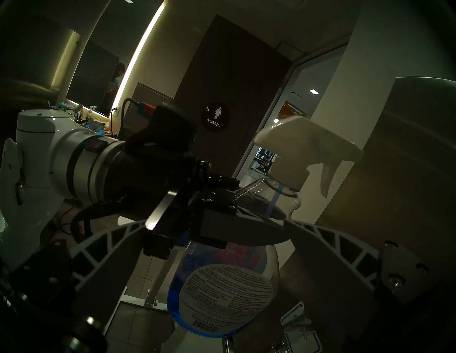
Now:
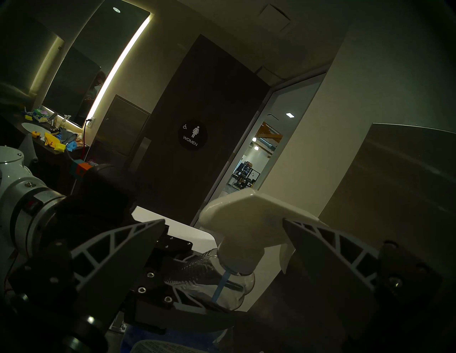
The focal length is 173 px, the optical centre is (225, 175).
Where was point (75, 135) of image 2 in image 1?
[103, 124]
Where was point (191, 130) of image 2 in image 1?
[213, 111]
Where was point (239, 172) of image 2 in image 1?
[261, 156]
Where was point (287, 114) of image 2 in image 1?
[311, 90]
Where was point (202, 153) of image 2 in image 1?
[226, 134]
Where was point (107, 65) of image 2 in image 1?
[126, 56]
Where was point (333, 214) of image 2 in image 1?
[368, 162]
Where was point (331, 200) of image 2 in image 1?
[365, 151]
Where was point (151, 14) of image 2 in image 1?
[165, 1]
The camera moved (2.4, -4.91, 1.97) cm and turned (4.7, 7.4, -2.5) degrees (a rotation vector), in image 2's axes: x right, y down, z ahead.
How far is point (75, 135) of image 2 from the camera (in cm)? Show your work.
Same point in image 1: (103, 124)
Lens distortion: too large to triangulate
Depth by eye ≈ 148.7 cm
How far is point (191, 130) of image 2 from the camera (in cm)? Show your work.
Same point in image 1: (213, 111)
Lens distortion: small
Corrected for the turn = (213, 111) rotated by (-4.7, -7.4, 2.5) degrees = (193, 125)
Shift in y = 125 − 130 = -5 px, too small to triangulate
Depth by eye ≈ 170.7 cm
